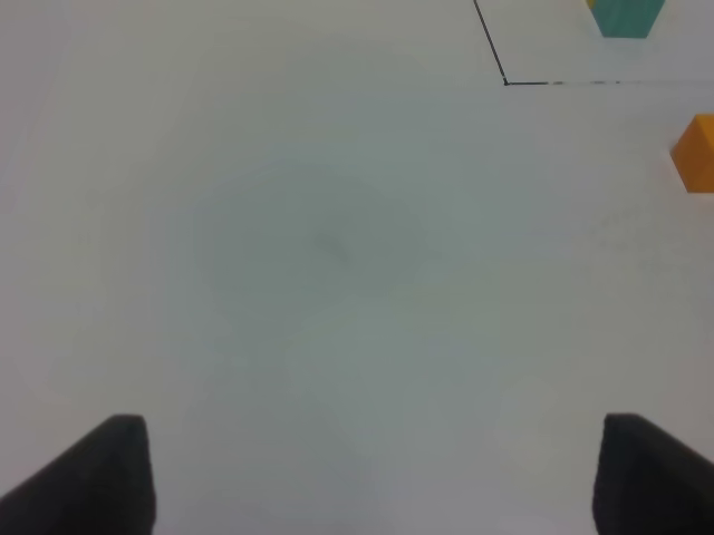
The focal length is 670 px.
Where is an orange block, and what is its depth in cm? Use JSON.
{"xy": [695, 152], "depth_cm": 48.1}
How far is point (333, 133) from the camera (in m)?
0.49
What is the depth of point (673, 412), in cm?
38.6
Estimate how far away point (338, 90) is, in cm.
51.5
